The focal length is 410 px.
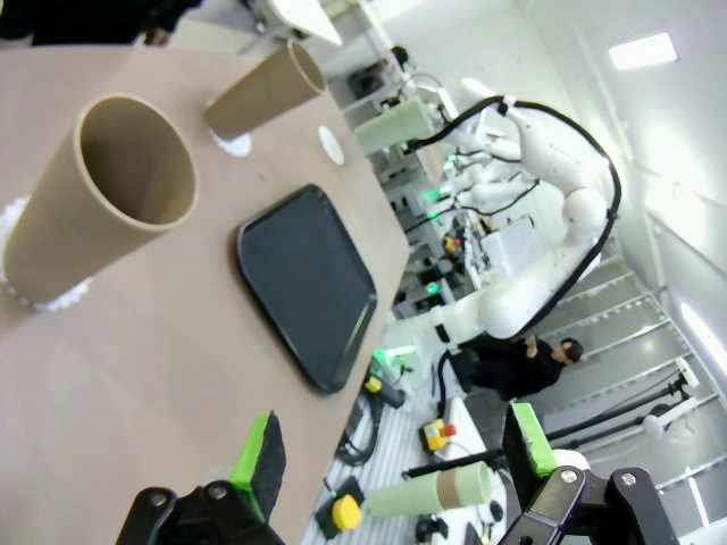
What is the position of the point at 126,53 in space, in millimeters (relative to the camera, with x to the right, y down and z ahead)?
(-295, -283, 407)

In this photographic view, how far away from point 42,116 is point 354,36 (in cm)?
390.9

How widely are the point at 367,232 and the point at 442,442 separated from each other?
2.103 ft

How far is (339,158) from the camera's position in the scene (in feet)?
3.084

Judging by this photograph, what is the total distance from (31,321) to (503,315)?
910 mm

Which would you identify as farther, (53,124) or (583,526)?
(53,124)

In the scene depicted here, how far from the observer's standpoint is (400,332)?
1.109m

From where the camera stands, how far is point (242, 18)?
2886 millimetres

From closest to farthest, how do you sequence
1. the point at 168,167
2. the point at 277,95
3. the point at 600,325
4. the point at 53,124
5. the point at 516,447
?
the point at 516,447 < the point at 168,167 < the point at 53,124 < the point at 277,95 < the point at 600,325

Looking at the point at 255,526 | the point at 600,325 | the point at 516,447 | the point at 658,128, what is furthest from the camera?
the point at 600,325

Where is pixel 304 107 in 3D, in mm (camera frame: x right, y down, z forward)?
(-126, -383, 866)

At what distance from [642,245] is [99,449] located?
5166mm

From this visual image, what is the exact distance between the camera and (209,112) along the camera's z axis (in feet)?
1.716

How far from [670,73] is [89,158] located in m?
3.648

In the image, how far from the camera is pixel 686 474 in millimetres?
2005

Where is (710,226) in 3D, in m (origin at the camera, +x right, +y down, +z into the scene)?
(2.975, -0.451, 2.621)

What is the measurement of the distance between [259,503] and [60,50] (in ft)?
1.574

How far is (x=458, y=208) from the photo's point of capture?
2.418 m

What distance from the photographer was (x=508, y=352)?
10.702 feet

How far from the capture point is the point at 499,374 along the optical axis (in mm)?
3200

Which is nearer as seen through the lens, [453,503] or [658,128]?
[453,503]

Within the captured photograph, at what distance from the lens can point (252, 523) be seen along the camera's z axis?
0.078 m

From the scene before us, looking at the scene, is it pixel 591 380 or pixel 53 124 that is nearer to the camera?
pixel 53 124
